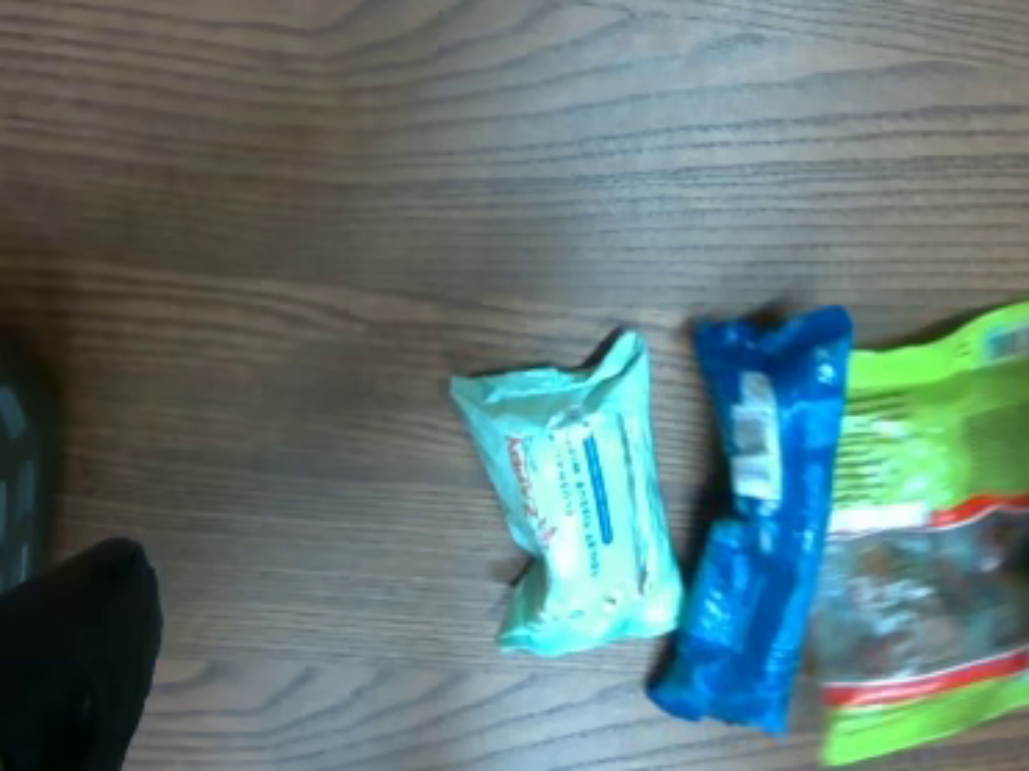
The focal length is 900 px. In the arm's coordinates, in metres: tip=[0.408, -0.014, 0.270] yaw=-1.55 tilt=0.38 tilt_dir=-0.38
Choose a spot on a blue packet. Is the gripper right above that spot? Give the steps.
Blue packet: pixel (772, 367)
Spot straight below the gripper: (510, 284)
Gap right in the picture ≈ 0.097 m
Gap up in the picture ≈ -0.028 m
Picture right, in the arm's axes = (cos(yaw), sin(yaw)) = (cos(-1.55), sin(-1.55)) = (0.021, -1.000)
Picture up, in the arm's axes = (-sin(yaw), cos(yaw)) = (1.000, 0.021)
Move = gap right × picture right + gap up × picture up = 0.097 × (0.021, -1.000) + (-0.028) × (1.000, 0.021) = (-0.026, -0.098) m
Goal = tip + move = (0.408, -0.014) + (-0.026, -0.098) = (0.382, -0.112) m
Distance to move = √((-0.026)² + (-0.098)²) = 0.101 m
Lined up (within 0.02 m)? 0.101 ≥ 0.02, so no
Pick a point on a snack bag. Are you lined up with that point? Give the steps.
Snack bag: pixel (556, 420)
Spot straight below the gripper: (510, 284)
Gap right in the picture ≈ 0.016 m
Gap up in the picture ≈ -0.048 m
Picture right, in the arm's axes = (cos(yaw), sin(yaw)) = (cos(-1.55), sin(-1.55)) = (0.021, -1.000)
Picture up, in the arm's axes = (-sin(yaw), cos(yaw)) = (1.000, 0.021)
Move = gap right × picture right + gap up × picture up = 0.016 × (0.021, -1.000) + (-0.048) × (1.000, 0.021) = (-0.048, -0.017) m
Goal = tip + move = (0.408, -0.014) + (-0.048, -0.017) = (0.360, -0.031) m
Distance to move = √((-0.048)² + (-0.017)²) = 0.051 m
Lined up (within 0.02 m)? 0.051 ≥ 0.02, so no
